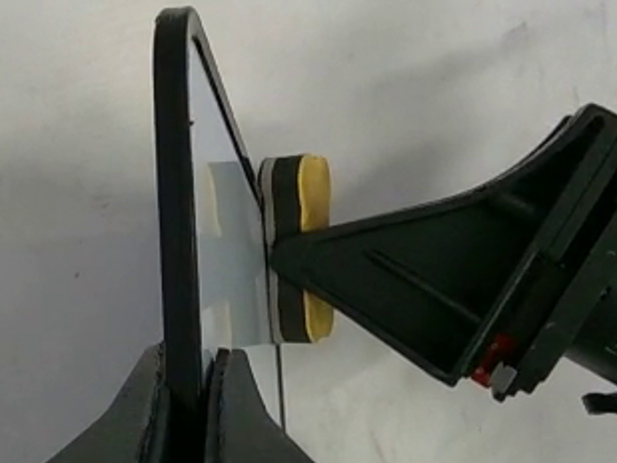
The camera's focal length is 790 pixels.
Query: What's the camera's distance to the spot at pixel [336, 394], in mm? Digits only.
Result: 366
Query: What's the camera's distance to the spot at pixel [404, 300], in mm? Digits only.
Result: 282
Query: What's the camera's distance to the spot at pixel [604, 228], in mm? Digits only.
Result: 255
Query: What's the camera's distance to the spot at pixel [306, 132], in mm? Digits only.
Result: 368
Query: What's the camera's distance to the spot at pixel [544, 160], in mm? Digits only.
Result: 260
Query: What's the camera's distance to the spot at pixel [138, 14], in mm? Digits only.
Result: 314
